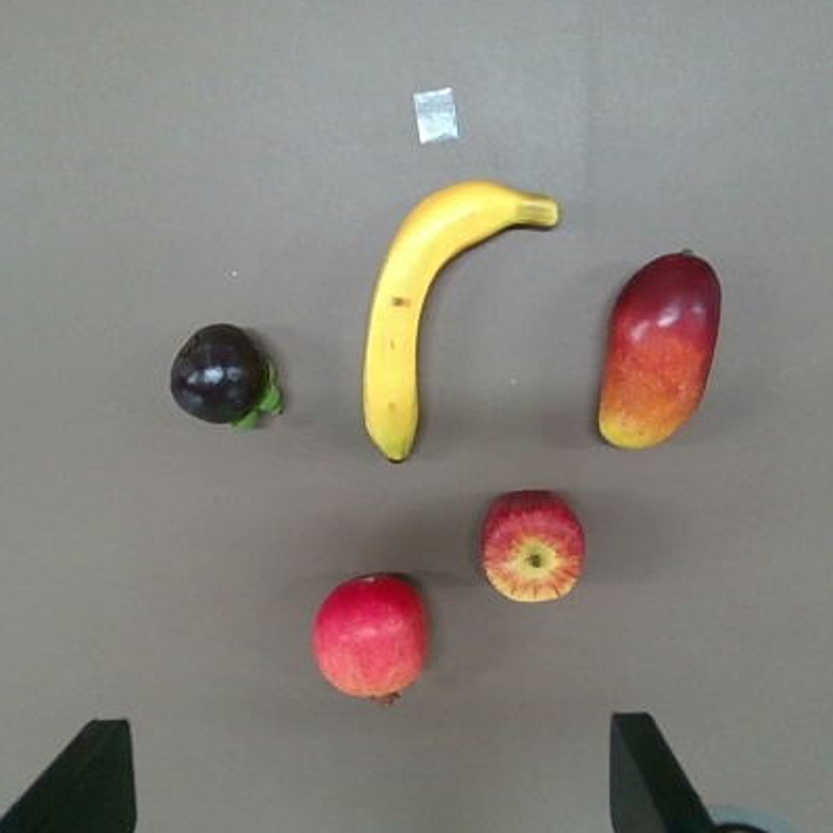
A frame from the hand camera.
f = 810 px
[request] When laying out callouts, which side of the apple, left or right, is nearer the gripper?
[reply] left
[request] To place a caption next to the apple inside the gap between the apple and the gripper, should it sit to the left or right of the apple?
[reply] left
